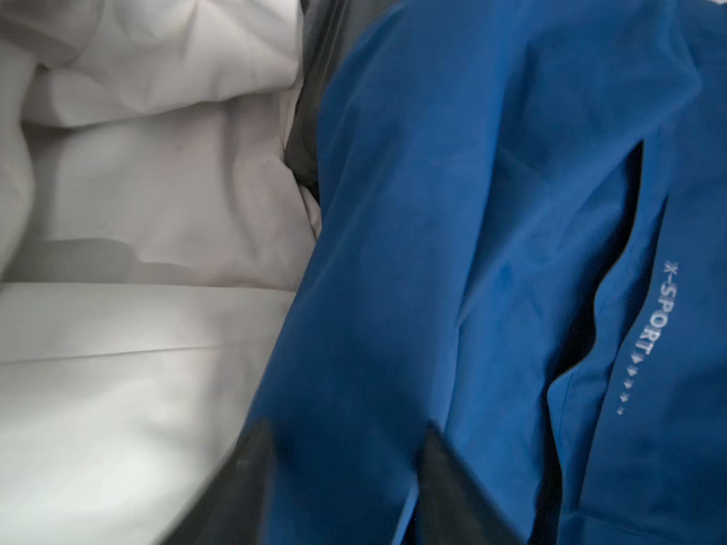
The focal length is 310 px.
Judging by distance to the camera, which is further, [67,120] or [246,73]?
[246,73]

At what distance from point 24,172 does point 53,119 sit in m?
0.02

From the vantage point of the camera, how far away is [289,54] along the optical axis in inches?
5.54

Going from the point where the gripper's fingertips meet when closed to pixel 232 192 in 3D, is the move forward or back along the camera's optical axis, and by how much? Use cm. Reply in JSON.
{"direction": "forward", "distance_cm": 5.7}

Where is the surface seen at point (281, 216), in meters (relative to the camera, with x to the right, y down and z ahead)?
(-0.047, -0.030, 0.168)

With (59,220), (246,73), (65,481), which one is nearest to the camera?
(65,481)

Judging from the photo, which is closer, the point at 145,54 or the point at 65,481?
the point at 65,481

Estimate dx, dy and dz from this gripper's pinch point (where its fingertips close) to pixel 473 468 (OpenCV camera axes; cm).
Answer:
(5.6, 3.4, 4.7)

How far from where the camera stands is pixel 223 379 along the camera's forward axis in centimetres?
13.7

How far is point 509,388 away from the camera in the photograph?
153 mm

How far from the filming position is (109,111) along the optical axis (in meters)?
0.12

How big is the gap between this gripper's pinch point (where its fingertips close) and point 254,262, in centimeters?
9.8

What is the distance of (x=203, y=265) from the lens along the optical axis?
146 mm

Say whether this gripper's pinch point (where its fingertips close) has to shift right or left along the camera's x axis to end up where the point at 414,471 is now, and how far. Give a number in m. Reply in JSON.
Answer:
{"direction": "right", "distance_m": 0.020}

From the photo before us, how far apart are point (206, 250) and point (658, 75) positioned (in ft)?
0.64

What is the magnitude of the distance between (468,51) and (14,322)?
175 mm

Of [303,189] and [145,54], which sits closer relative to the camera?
[145,54]

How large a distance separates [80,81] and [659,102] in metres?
0.22

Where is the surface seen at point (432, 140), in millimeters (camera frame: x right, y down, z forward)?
(21, -38, 95)

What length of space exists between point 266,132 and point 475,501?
0.17m

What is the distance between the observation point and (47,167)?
4.46 inches

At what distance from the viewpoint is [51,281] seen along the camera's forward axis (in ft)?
0.38

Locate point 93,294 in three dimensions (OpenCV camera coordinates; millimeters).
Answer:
(-107, 8, 113)

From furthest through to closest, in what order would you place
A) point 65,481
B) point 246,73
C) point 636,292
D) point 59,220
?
point 636,292, point 246,73, point 59,220, point 65,481

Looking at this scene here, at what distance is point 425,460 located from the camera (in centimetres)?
8.4

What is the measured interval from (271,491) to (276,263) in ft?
0.35

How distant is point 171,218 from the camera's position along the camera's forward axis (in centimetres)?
14.0
